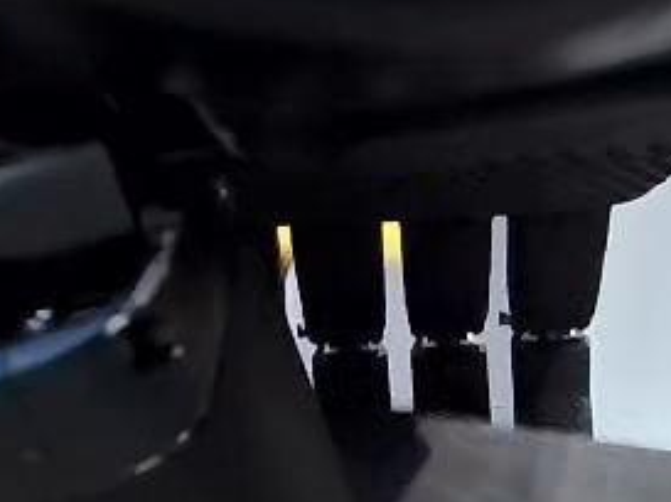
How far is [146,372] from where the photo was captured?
0.199 feet

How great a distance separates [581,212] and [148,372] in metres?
0.075

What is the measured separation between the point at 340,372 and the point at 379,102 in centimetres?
7.9

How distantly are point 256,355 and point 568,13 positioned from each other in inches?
1.49

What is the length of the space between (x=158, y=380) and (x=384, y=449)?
5.2 cm

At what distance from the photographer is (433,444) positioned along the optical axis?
0.107m

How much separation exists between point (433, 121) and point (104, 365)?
0.034m

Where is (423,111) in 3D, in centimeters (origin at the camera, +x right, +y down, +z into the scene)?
(0.8, -1.1, 6.4)

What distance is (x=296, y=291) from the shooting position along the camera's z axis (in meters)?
0.133

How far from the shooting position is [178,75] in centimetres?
6.1

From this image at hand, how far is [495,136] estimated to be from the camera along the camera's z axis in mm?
67

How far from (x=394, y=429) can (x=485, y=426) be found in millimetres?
16

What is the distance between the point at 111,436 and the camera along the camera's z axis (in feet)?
0.202

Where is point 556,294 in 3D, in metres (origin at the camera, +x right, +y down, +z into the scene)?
(0.039, 0.008, 0.129)

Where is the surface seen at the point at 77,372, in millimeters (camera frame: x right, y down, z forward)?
(-20, 10, 59)

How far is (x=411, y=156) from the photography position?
69 mm

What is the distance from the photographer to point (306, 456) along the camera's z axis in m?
0.072

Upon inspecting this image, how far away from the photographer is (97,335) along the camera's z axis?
2.31 inches
